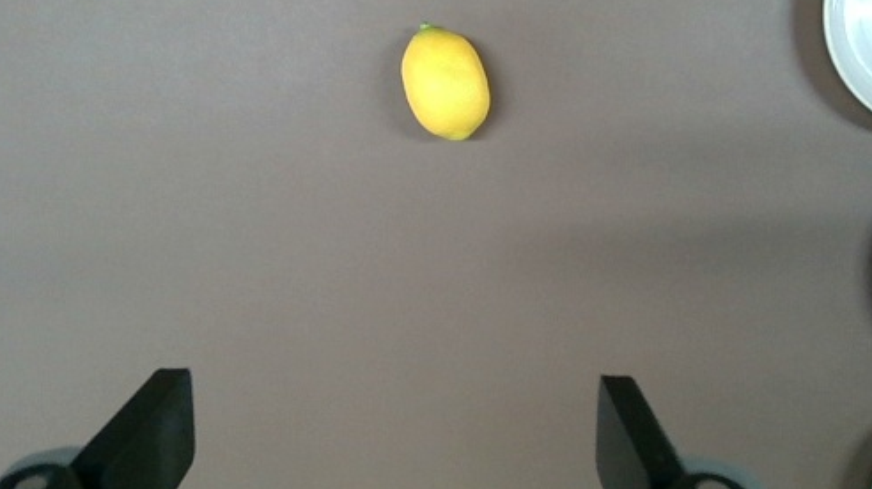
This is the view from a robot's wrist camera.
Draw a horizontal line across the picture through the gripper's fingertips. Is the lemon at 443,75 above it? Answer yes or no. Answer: Yes.
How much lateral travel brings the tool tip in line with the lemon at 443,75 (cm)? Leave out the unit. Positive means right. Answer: 1.3
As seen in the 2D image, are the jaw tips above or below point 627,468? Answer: Above.
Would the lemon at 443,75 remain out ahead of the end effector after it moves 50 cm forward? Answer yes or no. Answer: No.
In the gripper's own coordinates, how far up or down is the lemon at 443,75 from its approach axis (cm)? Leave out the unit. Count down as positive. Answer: -8.6
